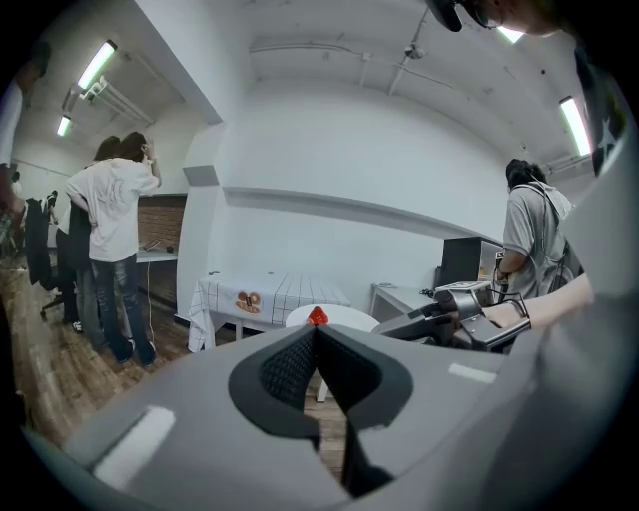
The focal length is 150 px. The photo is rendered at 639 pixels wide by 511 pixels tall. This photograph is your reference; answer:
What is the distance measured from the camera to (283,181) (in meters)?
1.142

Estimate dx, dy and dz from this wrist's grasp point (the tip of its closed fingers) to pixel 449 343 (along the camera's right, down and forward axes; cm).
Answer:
(14.1, 4.9, 1.5)

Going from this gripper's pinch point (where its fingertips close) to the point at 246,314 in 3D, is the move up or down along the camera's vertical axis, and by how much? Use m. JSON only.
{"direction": "down", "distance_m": 0.253}

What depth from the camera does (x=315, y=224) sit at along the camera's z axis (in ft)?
3.988

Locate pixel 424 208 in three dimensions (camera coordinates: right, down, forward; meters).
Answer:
(0.938, -0.416, 1.153)

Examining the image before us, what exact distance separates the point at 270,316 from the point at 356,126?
161.5 cm

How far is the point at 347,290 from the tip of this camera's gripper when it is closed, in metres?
1.232

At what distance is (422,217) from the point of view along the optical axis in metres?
1.172

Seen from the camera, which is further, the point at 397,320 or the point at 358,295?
the point at 358,295

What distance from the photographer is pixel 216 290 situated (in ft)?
2.195

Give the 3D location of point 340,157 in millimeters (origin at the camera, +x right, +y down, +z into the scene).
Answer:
(177, -809, 1115)

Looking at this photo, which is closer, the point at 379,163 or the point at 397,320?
the point at 397,320

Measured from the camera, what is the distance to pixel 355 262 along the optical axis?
1.260 metres

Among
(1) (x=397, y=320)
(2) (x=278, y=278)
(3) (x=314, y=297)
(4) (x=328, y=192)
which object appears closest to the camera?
(1) (x=397, y=320)

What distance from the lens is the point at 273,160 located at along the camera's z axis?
1.128 m

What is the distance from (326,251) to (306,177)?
63.1cm

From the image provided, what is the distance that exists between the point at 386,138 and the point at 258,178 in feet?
3.917

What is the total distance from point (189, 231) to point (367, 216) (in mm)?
1651

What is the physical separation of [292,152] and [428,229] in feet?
4.643

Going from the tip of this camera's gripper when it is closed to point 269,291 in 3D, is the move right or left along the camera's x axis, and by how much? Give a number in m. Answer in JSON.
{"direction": "left", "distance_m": 0.260}

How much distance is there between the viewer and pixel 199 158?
39.93 inches

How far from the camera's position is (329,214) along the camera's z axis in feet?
3.963

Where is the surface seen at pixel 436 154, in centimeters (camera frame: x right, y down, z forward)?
(115.2, -99.0, 109.3)

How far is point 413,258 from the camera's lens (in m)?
1.264

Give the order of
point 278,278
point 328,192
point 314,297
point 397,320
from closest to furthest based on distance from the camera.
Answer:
point 397,320 < point 314,297 < point 278,278 < point 328,192

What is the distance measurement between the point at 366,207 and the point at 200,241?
152.2 cm
